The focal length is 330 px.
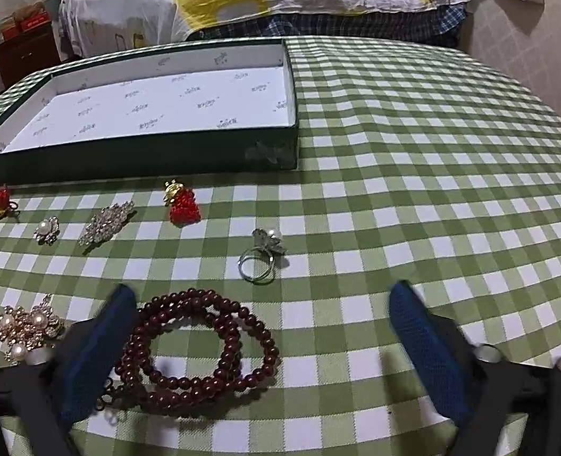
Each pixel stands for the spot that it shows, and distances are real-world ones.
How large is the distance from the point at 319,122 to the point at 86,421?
0.27 m

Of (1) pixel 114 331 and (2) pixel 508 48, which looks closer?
(1) pixel 114 331

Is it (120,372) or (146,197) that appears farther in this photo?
(146,197)

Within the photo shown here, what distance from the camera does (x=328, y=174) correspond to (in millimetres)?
222

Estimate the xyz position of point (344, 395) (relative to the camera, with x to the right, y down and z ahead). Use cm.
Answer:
(2.8, 7.2, 12.5)

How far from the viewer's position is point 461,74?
0.37m

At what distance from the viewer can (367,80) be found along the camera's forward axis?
0.34 m

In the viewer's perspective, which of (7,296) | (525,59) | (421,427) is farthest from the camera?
(525,59)

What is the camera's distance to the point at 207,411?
4.72 inches

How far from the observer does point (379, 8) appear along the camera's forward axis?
82.5cm

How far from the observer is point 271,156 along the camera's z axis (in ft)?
0.70

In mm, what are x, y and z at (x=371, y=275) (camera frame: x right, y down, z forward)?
(48, 25, 166)

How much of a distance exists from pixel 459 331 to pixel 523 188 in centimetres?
19.9

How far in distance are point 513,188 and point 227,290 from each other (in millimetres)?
226

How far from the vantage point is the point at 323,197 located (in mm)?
207

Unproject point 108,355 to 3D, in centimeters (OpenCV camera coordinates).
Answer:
(-5.1, 4.0, 8.3)

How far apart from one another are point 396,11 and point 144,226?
1.10 metres

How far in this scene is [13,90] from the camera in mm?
459

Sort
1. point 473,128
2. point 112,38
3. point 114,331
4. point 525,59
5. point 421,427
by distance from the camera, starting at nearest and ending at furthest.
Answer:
point 114,331, point 421,427, point 473,128, point 112,38, point 525,59

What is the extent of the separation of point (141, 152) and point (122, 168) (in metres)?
0.02

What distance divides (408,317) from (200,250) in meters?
0.12

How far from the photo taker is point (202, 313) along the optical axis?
150mm

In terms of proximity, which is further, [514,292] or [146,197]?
[146,197]
